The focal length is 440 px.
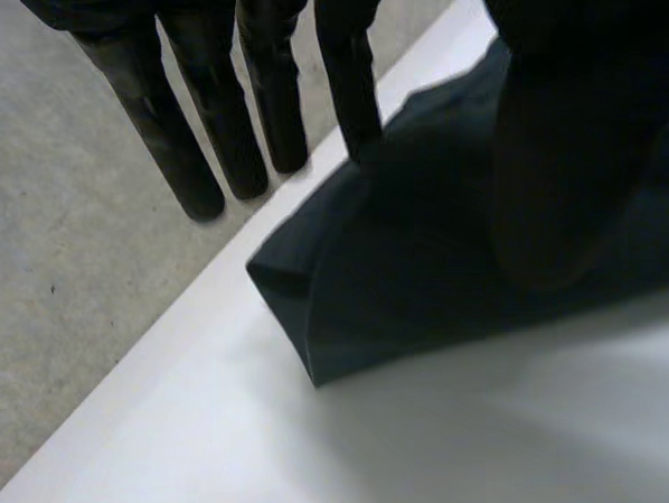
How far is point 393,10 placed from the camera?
68.2 centimetres

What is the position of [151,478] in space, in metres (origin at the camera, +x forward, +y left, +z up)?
(0.252, 0.105, -0.131)

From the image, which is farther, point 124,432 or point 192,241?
point 192,241

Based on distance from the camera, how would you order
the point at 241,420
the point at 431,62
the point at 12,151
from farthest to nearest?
the point at 431,62 > the point at 12,151 > the point at 241,420

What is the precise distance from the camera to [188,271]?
0.518 m

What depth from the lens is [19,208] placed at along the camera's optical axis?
43.3 cm

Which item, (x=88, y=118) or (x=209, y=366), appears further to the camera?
(x=88, y=118)

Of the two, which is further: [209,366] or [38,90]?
[38,90]

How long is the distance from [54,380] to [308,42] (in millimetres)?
510

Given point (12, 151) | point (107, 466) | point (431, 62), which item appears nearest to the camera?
point (107, 466)

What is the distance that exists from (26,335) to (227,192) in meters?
0.257

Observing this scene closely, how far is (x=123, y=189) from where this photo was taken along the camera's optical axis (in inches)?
18.97

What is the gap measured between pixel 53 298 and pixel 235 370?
0.917 ft

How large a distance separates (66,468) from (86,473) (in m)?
0.049

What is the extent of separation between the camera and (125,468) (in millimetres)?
282

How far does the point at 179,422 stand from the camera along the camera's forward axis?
27.8 cm

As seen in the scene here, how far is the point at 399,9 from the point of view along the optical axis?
69.1cm

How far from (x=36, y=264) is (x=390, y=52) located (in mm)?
555

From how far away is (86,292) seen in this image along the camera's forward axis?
18.22 inches

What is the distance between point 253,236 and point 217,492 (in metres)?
0.309

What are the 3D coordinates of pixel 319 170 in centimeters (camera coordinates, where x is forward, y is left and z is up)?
(51.1, 1.7, 9.3)

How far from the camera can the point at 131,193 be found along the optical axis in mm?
486

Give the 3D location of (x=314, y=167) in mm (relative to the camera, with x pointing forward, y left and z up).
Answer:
(537, 24, 102)
